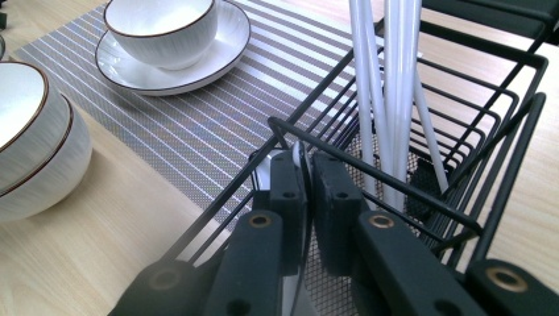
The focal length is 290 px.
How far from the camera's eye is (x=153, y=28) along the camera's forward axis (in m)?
0.324

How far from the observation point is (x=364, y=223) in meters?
0.070

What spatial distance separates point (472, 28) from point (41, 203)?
0.498 meters

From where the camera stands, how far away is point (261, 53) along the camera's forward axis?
1.177 ft

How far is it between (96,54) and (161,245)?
238 mm

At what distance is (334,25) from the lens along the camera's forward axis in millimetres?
384

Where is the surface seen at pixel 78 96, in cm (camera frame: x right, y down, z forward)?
(-23.4, -7.1, 33.2)

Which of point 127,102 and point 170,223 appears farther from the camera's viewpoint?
point 127,102

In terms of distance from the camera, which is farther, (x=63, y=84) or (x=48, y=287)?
(x=63, y=84)

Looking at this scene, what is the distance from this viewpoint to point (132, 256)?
22.6cm

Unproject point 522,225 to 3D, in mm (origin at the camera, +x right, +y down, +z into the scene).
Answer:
(192, 54, 224)

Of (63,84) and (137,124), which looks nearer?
(137,124)

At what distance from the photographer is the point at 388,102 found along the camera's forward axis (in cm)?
14.5

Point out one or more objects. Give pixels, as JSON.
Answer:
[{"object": "white spoon", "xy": [298, 163]}, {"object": "white chopsticks", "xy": [388, 79]}]

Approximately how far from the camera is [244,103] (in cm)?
31.2

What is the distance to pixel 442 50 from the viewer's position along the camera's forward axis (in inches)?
13.61

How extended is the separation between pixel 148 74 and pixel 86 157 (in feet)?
0.464

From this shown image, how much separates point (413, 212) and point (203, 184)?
0.590ft
